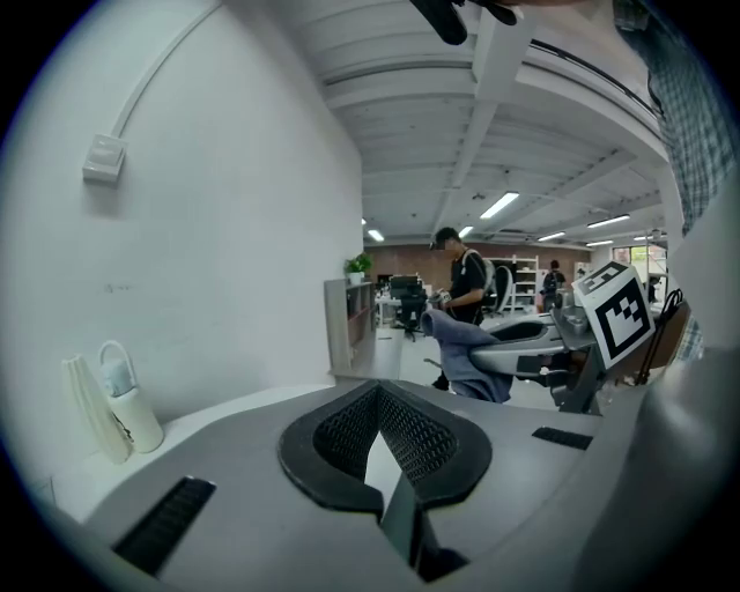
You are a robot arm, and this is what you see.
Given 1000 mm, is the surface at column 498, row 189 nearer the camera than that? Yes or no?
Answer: no
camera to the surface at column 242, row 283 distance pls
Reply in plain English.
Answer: It's 513 mm away.
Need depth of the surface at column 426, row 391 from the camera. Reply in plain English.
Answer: Its depth is about 89 mm.
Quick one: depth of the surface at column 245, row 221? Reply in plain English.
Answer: 504 mm, roughly.
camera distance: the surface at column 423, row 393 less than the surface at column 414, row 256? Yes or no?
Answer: yes
